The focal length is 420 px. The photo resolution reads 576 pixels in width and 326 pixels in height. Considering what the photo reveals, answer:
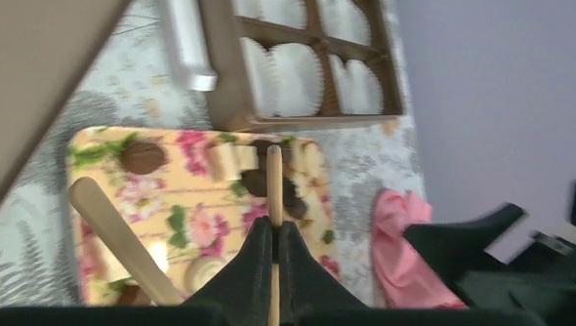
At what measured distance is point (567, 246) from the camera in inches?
13.36

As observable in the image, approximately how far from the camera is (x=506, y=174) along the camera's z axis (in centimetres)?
73.9

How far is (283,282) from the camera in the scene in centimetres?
9.0

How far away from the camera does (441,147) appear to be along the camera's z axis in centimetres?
81.4

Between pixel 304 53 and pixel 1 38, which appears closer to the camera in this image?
pixel 1 38

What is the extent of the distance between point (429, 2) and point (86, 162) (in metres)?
0.749

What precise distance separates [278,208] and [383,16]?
1.814 feet

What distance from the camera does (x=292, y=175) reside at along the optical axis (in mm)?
456

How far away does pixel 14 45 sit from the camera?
0.280m

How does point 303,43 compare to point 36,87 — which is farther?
point 303,43

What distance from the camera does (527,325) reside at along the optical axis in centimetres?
3.3

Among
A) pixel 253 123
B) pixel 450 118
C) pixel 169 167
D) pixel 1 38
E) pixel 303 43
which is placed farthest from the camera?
pixel 450 118

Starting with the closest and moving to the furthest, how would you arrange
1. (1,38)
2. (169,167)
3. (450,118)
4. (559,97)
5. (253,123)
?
(1,38) → (169,167) → (253,123) → (559,97) → (450,118)

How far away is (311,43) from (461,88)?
1.378 ft

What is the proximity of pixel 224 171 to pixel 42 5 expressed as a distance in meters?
0.185

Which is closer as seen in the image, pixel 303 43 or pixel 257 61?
pixel 257 61

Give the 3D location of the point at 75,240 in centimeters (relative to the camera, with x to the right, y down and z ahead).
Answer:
(-14.0, 5.1, 27.3)

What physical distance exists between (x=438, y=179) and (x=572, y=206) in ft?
1.508

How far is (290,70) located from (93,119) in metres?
0.237

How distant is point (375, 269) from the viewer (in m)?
0.573

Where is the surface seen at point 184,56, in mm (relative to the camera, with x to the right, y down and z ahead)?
(-91, -93, 368)

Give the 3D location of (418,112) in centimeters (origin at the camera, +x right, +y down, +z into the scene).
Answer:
(26.1, -10.0, 84.5)

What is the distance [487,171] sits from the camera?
0.760 meters
